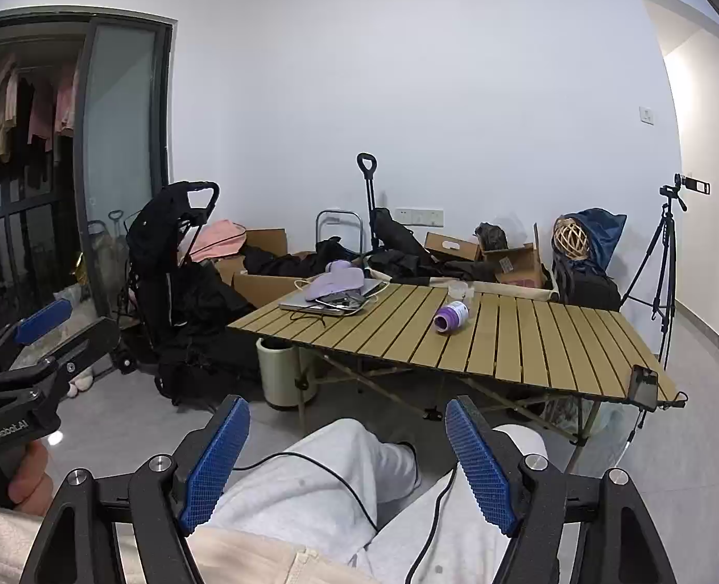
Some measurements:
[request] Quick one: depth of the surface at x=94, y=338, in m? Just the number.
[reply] 0.123
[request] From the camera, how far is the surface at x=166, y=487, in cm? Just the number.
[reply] 6.3
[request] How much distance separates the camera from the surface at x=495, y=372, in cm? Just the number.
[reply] 57.4
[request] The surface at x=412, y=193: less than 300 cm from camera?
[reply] Yes
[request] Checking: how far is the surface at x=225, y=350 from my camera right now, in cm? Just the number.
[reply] 111.1
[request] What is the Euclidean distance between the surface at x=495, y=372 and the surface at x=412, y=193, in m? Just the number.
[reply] 1.193
